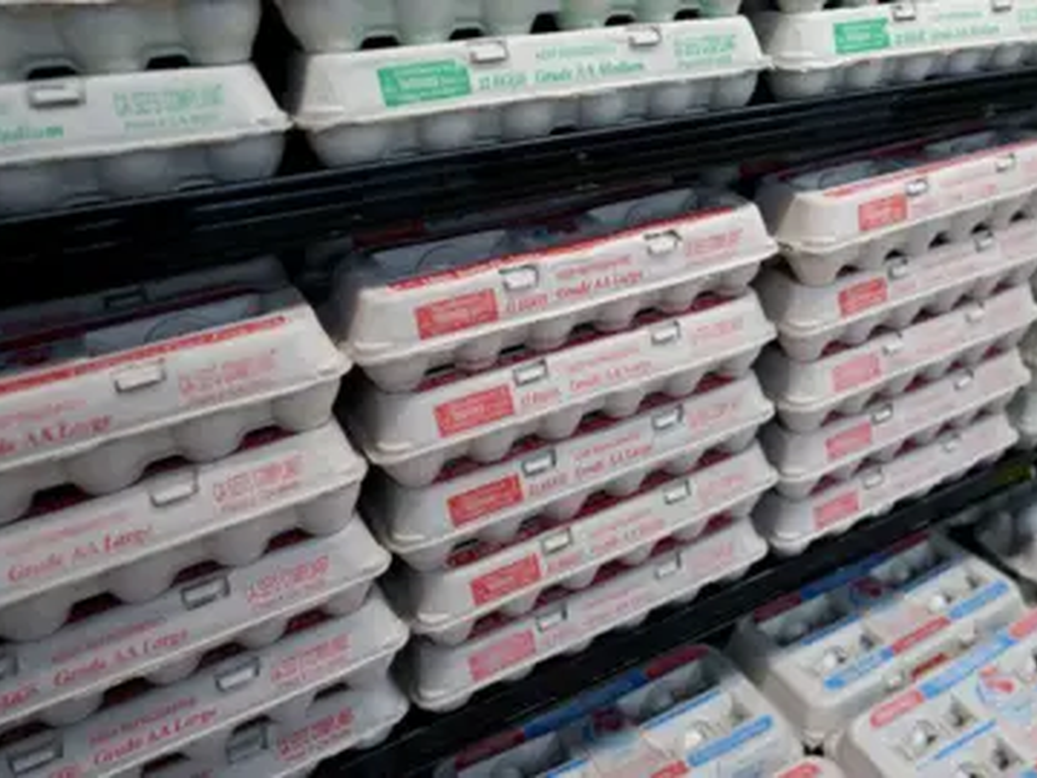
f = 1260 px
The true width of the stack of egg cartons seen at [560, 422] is 30.2 cm.
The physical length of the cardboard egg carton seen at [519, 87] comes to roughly 25.8 cm.
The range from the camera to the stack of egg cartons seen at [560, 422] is 77.2 cm.
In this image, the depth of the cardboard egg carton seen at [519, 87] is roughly 68.9 cm.
